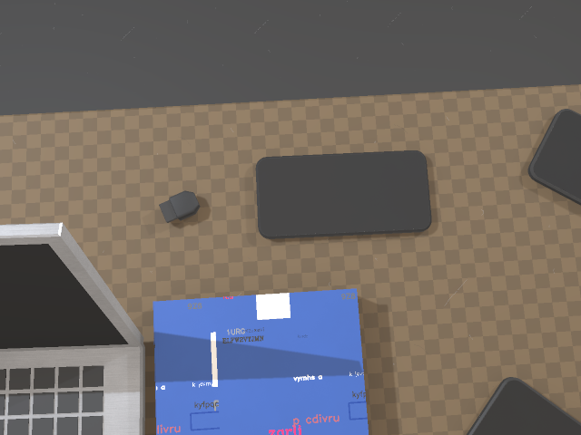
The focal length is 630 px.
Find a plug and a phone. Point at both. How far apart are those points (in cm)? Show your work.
Plug: pixel (180, 207), depth: about 51.4 cm
Phone: pixel (342, 194), depth: about 52.2 cm
Gap in the image plane: about 13.4 cm
Depth gap = 52.2 - 51.4 = 0.8 cm
Straight-line distance = sqrt(gap in the image plane^2 + depth gap^2) = sqrt(13.4^2 + 0.8^2) = 13.4 cm
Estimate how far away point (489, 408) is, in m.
0.492
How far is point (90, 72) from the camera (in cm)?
142.8
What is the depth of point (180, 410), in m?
0.472
